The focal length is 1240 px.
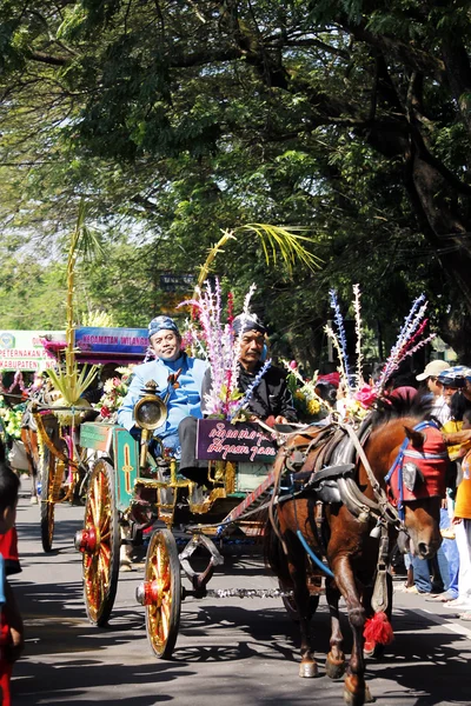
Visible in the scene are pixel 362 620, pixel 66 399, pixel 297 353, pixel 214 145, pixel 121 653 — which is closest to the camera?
pixel 362 620

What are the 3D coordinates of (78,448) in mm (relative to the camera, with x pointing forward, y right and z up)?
(14336, -1812, -1106)

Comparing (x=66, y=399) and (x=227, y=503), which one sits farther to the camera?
(x=66, y=399)

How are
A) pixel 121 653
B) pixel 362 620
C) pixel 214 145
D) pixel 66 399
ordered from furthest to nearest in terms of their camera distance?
pixel 214 145 → pixel 66 399 → pixel 121 653 → pixel 362 620

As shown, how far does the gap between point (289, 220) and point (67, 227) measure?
29.7ft

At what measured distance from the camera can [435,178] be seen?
1716 cm

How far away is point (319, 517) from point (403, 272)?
1584cm

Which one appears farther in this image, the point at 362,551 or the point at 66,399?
the point at 66,399

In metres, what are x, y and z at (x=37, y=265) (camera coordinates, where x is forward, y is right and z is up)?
(38.28, -6.11, 2.70)

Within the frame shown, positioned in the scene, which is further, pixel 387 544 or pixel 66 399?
pixel 66 399

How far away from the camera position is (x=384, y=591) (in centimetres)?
682

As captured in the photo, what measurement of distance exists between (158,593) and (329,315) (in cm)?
1798

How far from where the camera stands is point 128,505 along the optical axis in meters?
9.12

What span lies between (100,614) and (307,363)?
79.3 feet

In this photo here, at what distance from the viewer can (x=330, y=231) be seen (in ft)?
69.2

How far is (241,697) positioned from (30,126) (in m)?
18.4

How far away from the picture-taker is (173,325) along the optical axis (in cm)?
970

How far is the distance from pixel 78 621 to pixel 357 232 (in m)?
12.4

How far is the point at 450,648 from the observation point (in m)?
8.48

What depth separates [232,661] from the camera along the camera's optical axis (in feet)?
26.0

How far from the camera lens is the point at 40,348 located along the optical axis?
31.2 meters

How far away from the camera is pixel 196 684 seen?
23.9 feet

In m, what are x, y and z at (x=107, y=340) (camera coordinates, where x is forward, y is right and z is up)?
(18.25, -1.87, 0.18)
